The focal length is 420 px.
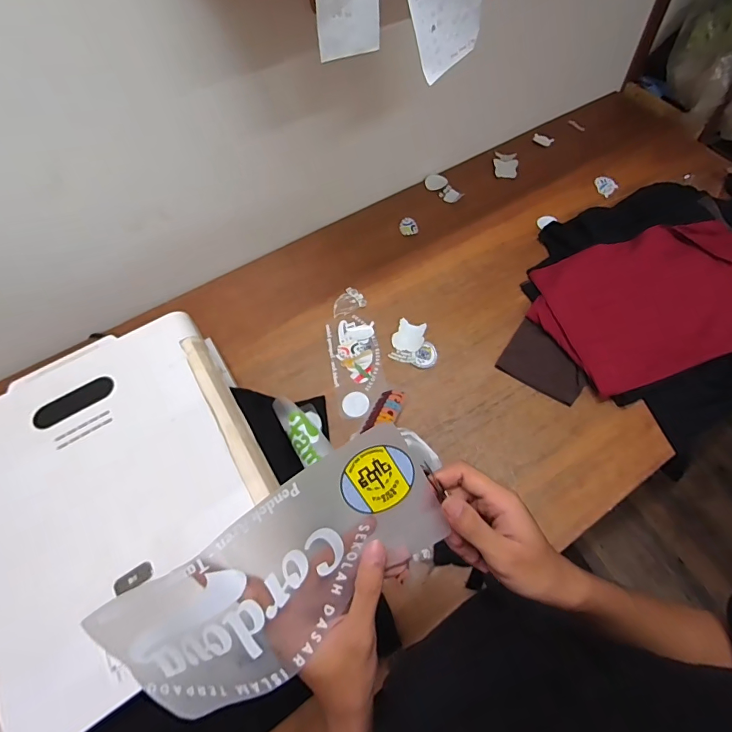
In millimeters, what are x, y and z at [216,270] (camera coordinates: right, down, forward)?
(-363, -244, 1084)

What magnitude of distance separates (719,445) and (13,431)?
6.620ft

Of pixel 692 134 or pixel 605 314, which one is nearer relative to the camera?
pixel 605 314

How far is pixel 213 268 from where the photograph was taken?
1.077 metres

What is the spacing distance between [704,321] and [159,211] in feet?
3.875

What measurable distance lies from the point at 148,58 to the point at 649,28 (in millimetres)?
1363

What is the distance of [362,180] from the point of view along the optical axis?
1064mm

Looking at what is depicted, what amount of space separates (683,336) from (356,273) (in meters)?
0.737

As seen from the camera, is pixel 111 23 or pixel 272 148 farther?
pixel 272 148

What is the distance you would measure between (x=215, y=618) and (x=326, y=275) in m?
0.838

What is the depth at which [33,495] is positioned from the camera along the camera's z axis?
27.01 inches

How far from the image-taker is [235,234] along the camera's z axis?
3.418ft

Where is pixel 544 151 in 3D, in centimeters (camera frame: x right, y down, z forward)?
(52.7, -63.3, 115.2)

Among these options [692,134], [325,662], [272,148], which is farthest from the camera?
[692,134]

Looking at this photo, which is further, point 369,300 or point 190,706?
point 369,300

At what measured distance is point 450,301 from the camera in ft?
3.133

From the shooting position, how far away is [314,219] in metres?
1.087

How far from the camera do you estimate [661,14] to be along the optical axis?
3.555 feet

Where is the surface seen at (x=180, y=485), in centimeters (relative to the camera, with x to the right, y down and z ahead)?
(-26.7, 17.2, 67.1)

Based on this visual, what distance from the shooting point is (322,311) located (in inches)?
38.94

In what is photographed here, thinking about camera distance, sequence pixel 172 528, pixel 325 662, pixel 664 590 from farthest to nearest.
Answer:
pixel 664 590 → pixel 172 528 → pixel 325 662

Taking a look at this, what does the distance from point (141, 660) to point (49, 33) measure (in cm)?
86.1

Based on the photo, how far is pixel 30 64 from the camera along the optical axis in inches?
27.01
